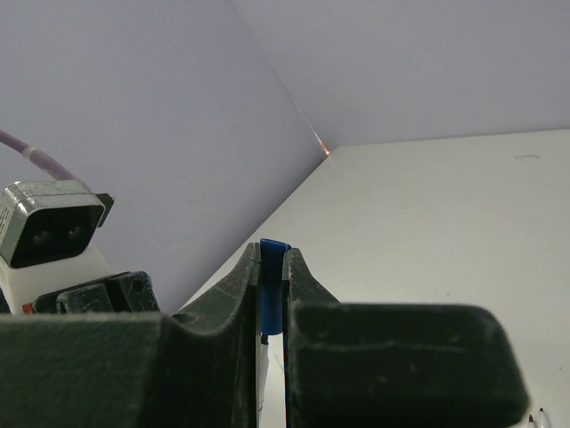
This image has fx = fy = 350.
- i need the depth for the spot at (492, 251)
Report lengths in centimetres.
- Approximately 44 cm.
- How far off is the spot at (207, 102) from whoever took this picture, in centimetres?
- It's 81 cm away.
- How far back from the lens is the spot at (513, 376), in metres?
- 0.03 m.
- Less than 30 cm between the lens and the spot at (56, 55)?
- No
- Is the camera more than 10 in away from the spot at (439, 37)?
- Yes
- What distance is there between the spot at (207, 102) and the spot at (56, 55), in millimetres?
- The distance is about 297 mm.
